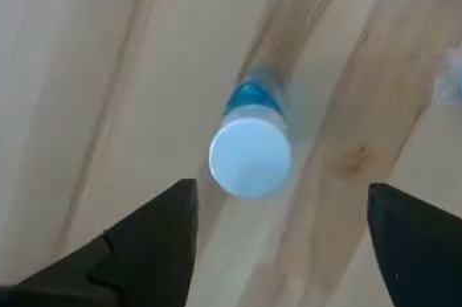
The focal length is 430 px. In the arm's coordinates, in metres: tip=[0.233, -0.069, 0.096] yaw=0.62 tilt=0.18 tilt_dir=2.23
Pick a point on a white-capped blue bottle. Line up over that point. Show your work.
White-capped blue bottle: at (250, 151)
Going straight down, the gripper lands at: (282, 190)
Offset right in the image: about -0.008 m
Offset up in the image: about 0.011 m
Image right, in the arm's axes = (cos(yaw), sin(yaw)) = (cos(0.62), sin(0.62)) = (0.814, 0.581)
Image up, in the arm's axes = (-sin(yaw), cos(yaw)) = (-0.581, 0.814)
Move = offset right * image right + offset up * image up = -0.008 * (0.814, 0.581) + 0.011 * (-0.581, 0.814) = (-0.013, 0.004) m
Target = tip + move = (0.233, -0.069) + (-0.013, 0.004) = (0.220, -0.065) m
Distance to move = sqrt((-0.013)^2 + 0.004^2) = 0.014 m
Lined up before the move (within 0.02 m)? 0.014 < 0.02, so yes
